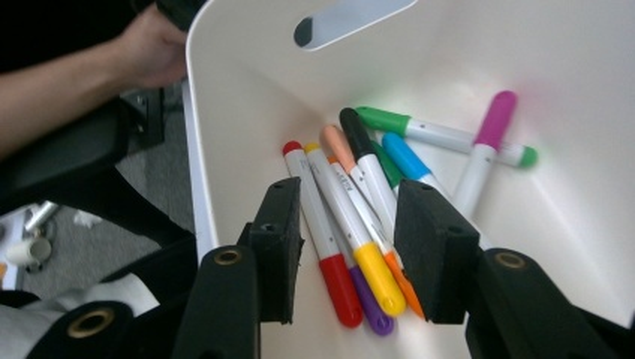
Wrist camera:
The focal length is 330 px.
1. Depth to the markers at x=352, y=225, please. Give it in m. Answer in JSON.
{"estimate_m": 0.226}
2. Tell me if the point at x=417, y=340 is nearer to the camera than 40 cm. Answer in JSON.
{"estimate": true}
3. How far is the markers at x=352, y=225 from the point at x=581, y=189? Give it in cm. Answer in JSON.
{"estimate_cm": 14.4}
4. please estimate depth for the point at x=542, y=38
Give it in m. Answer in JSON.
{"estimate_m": 0.186}
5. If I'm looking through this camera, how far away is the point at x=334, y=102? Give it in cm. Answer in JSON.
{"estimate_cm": 25.7}
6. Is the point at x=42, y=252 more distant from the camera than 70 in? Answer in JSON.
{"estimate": false}
